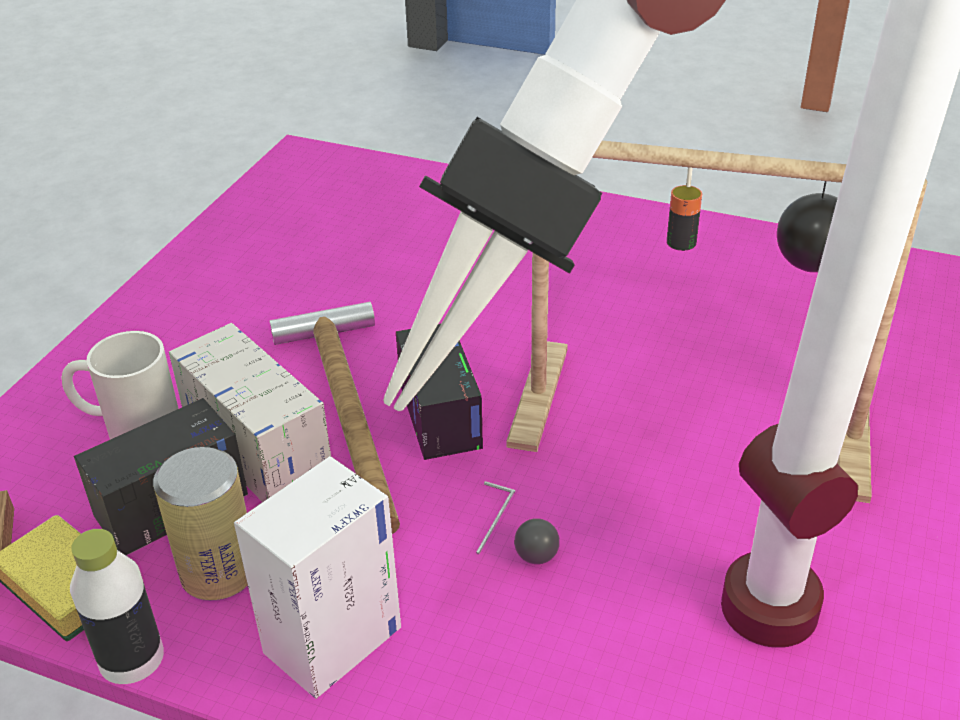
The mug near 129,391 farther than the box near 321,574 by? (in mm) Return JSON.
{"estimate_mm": 234}
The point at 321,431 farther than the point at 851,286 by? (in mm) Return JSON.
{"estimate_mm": 316}
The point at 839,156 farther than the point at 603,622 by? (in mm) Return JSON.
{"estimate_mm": 2316}
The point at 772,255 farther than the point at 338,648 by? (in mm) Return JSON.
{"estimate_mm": 470}
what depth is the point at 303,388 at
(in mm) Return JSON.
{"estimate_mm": 1036}
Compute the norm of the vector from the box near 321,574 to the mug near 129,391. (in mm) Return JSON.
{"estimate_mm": 338}
